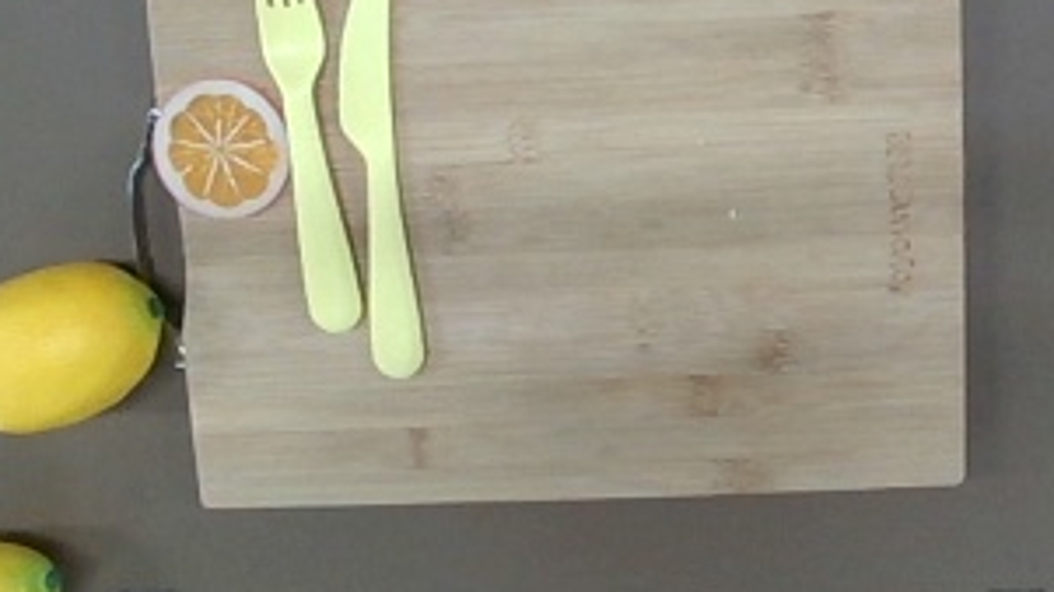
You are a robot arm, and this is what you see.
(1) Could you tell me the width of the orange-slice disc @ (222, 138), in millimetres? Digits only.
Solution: 56
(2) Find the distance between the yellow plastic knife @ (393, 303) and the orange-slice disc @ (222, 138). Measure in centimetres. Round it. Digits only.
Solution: 10
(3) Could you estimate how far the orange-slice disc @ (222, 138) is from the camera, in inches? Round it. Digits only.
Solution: 22
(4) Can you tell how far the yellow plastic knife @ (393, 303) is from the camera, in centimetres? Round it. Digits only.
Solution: 56
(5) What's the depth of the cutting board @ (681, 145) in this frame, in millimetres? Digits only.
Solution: 556
